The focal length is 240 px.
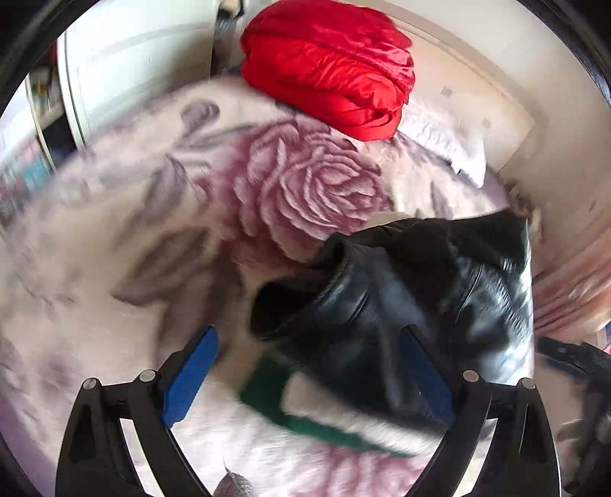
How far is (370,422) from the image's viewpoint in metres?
0.15

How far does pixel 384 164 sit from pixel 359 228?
0.28 metres

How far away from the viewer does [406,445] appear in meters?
0.15

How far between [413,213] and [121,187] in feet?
2.14

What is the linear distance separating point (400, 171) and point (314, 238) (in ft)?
1.27

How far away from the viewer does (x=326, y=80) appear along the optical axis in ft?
1.56

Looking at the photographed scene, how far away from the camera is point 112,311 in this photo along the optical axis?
244 mm

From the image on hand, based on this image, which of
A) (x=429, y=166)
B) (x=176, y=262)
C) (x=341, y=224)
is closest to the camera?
(x=176, y=262)

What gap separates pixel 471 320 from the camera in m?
0.16

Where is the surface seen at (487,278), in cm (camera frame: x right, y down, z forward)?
(16.1, 1.8, 16.4)

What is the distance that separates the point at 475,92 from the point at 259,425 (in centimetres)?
139.0

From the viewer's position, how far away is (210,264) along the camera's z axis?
1.070 ft

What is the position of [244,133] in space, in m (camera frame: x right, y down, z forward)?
(-0.154, -0.308, 0.500)

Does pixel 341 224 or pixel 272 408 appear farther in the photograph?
pixel 341 224

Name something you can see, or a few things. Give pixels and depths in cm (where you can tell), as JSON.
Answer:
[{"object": "folded red puffy jacket", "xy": [332, 65], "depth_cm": 44.6}, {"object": "white pillow", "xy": [447, 142], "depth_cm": 72.7}, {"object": "black leather jacket", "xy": [401, 291]}, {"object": "rose-patterned bedspread", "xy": [306, 184], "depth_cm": 46.6}]

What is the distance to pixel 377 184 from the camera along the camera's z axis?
0.53 metres

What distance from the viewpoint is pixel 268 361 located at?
232 mm

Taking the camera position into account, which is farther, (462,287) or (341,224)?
(341,224)
